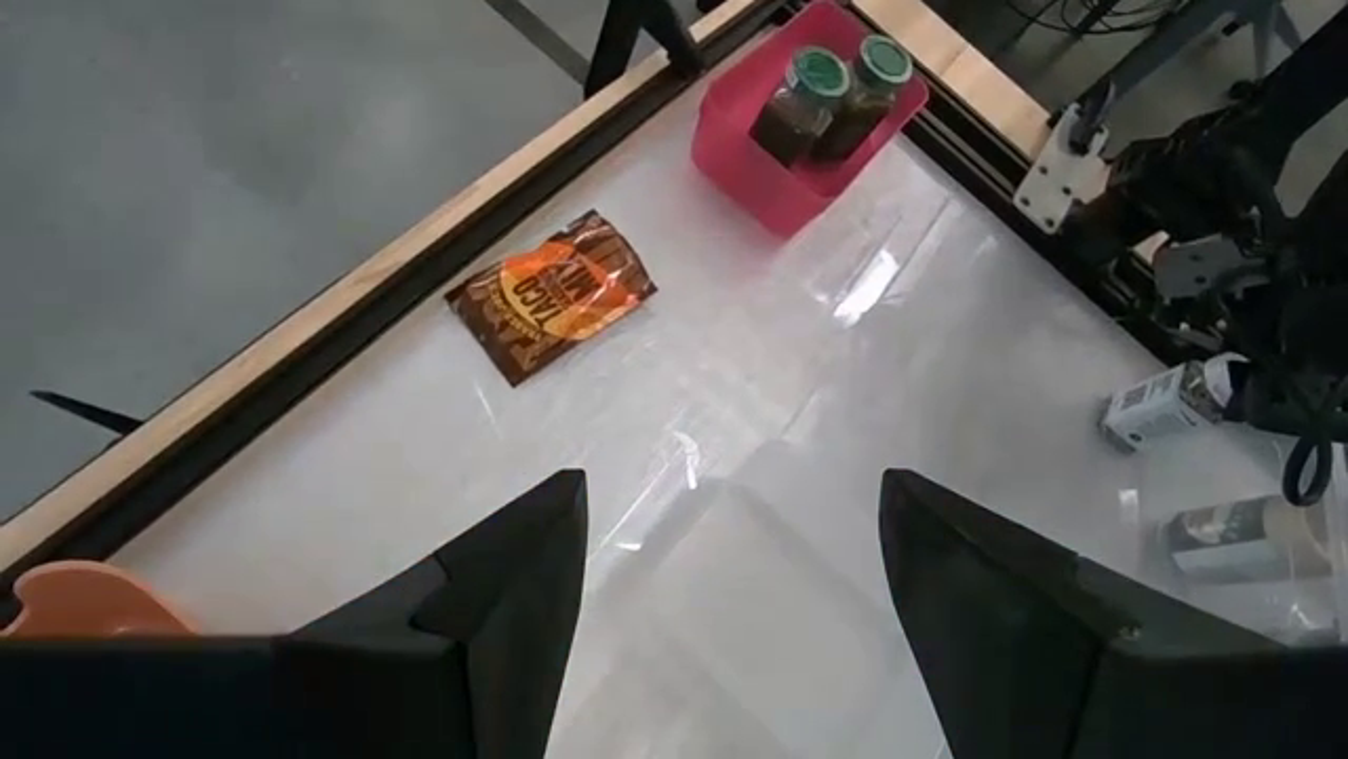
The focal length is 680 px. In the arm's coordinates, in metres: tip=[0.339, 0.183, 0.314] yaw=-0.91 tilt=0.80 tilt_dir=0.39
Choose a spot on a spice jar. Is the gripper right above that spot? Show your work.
Spice jar: at (793, 119)
Going straight down, the gripper lands at: (547, 637)
Error right in the image ≈ 0.140 m
Error up in the image ≈ 0.351 m
Image right, in the arm's axes = (cos(yaw), sin(yaw)) = (cos(-0.91), sin(-0.91)) = (0.614, -0.790)
Image up, in the arm's axes = (-sin(yaw), cos(yaw)) = (0.790, 0.614)
Move = error right × image right + error up × image up = 0.140 × (0.614, -0.790) + 0.351 × (0.790, 0.614) = (0.363, 0.105) m
Goal = tip + move = (0.339, 0.183) + (0.363, 0.105) = (0.702, 0.288) m
Distance to move = √(0.363² + 0.105²) = 0.378 m
Lined up (within 0.02 m)? 0.378 ≥ 0.02, so no
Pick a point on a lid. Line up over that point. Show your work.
Lid: at (816, 74)
Going straight down, the gripper lands at: (547, 637)
Error right in the image ≈ 0.145 m
Error up in the image ≈ 0.364 m
Image right, in the arm's axes = (cos(yaw), sin(yaw)) = (cos(-0.91), sin(-0.91)) = (0.614, -0.790)
Image up, in the arm's axes = (-sin(yaw), cos(yaw)) = (0.790, 0.614)
Move = error right × image right + error up × image up = 0.145 × (0.614, -0.790) + 0.364 × (0.790, 0.614) = (0.377, 0.109) m
Goal = tip + move = (0.339, 0.183) + (0.377, 0.109) = (0.716, 0.292) m
Distance to move = √(0.377² + 0.109²) = 0.392 m
Lined up already (within 0.02 m)? 0.392 ≥ 0.02, so no
